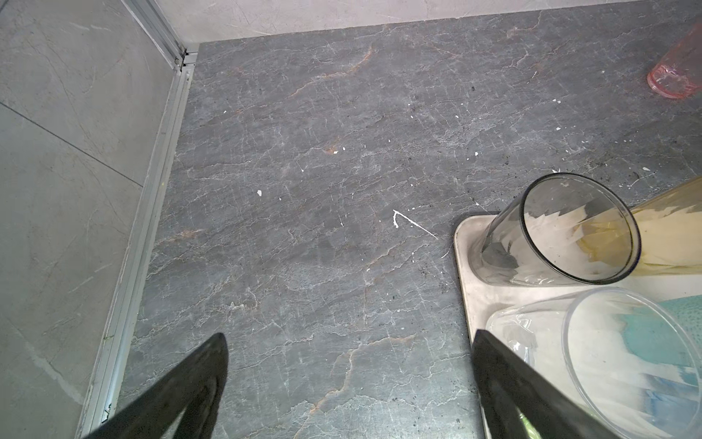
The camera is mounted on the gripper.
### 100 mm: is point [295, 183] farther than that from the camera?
Yes.

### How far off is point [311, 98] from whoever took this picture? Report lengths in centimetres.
42.9 cm.

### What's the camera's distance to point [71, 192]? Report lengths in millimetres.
328 mm.

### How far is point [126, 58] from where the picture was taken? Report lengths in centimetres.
42.0 cm.

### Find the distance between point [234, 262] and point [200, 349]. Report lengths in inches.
10.9 in.

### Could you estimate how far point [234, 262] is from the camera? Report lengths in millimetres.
335 mm.

